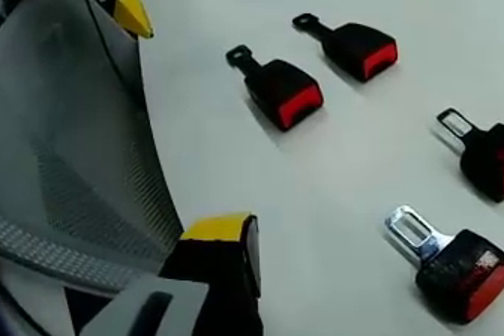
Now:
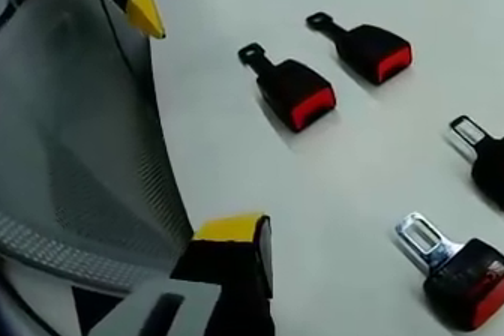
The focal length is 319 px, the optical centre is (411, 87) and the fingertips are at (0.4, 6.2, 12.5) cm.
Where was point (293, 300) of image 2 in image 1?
[286, 301]
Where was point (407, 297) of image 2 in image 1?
[399, 292]
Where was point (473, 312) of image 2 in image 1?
[466, 305]
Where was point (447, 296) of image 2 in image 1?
[438, 289]
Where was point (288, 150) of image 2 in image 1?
[276, 149]
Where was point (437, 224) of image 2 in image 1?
[426, 216]
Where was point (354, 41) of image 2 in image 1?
[340, 39]
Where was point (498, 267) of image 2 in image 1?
[490, 258]
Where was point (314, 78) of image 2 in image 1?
[301, 77]
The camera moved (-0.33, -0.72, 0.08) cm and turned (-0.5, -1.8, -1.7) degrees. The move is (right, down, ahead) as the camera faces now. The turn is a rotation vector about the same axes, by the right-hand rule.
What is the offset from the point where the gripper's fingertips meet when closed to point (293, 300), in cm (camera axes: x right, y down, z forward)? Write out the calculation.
Same point in image 1: (286, 301)
Lens distortion: too large to triangulate
Depth ≈ 16.4 cm
Right of the camera ≈ -7.8 cm
Down from the camera ≈ 14.0 cm
Offset = (right, down, depth) − fingertips = (-7.8, 14.0, 16.4) − (0.4, 6.2, 12.5) = (-8.2, 7.8, 3.9) cm
Would the fingertips close on that exact spot? no
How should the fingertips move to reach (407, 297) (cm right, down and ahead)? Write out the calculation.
Same point in image 1: (399, 292)
Lens distortion: too large to triangulate
Depth ≈ 17.4 cm
Right of the camera ≈ -0.3 cm
Down from the camera ≈ 13.7 cm
Offset = (right, down, depth) − fingertips = (-0.3, 13.7, 17.4) − (0.4, 6.2, 12.5) = (-0.7, 7.5, 4.9) cm
Would the fingertips close on that exact spot? no
